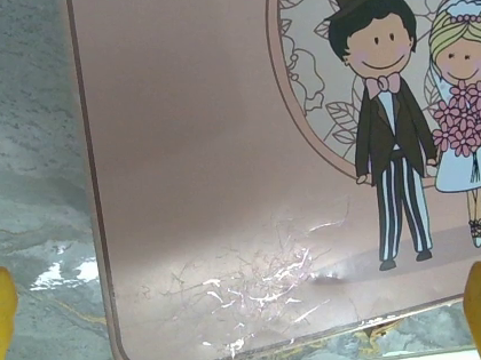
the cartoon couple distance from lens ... 15 centimetres
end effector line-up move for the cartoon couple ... 4 centimetres to the right and 3 centimetres up
